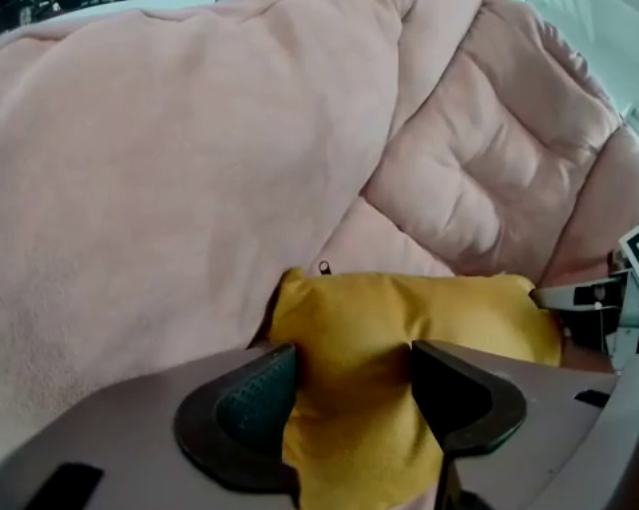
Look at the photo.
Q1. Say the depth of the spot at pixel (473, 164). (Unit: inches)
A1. 9.5 in

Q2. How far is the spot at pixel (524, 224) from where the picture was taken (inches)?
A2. 9.0 in

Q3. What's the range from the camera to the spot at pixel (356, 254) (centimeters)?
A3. 20.9 cm

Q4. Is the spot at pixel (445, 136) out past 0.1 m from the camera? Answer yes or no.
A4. yes

